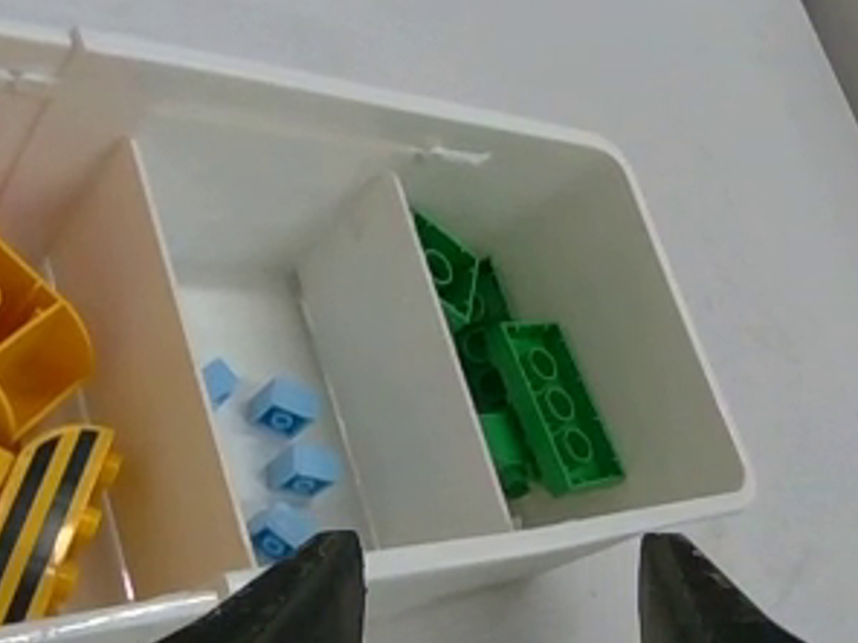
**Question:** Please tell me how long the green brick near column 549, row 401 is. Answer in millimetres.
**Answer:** Probably 63 mm.

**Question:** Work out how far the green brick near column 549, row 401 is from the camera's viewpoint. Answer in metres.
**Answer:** Maybe 0.39 m.

